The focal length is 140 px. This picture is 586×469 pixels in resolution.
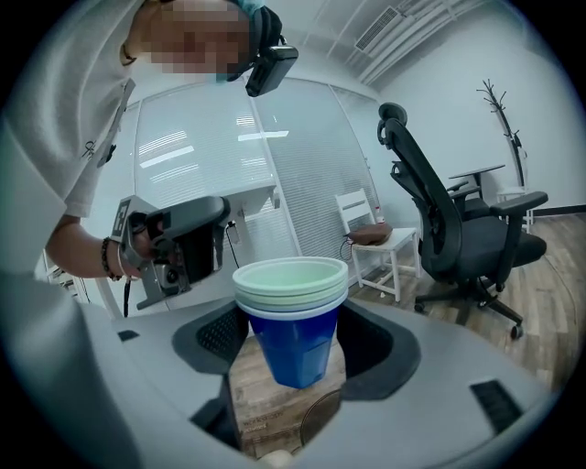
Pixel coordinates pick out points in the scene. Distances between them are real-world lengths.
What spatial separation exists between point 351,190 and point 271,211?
2.762 feet

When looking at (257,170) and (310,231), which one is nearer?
(257,170)

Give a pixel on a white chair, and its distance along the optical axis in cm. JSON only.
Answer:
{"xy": [401, 236], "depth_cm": 83.2}

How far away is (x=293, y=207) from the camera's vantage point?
3.544 ft

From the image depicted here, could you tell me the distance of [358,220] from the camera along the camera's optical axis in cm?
126.2

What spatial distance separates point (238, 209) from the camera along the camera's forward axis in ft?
1.829

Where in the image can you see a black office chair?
[457,229]

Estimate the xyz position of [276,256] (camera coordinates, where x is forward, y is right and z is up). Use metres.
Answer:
(1.040, -0.109, -0.212)

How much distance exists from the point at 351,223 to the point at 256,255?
0.892 m

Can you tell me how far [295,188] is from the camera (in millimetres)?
1084

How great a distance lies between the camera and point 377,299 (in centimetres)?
90.5

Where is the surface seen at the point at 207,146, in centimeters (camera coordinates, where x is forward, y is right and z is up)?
(85.1, -63.5, 62.7)

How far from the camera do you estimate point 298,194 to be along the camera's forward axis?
109.4 centimetres

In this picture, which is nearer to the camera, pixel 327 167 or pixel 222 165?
pixel 222 165

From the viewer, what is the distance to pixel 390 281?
1.018 metres

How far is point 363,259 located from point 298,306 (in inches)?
60.44

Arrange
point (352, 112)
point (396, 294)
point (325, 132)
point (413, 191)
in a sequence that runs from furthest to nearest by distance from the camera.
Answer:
point (352, 112)
point (325, 132)
point (413, 191)
point (396, 294)

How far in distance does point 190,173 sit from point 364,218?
5.153 ft

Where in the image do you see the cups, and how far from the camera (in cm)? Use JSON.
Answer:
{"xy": [291, 311], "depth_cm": 6.0}

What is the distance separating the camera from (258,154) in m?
0.983
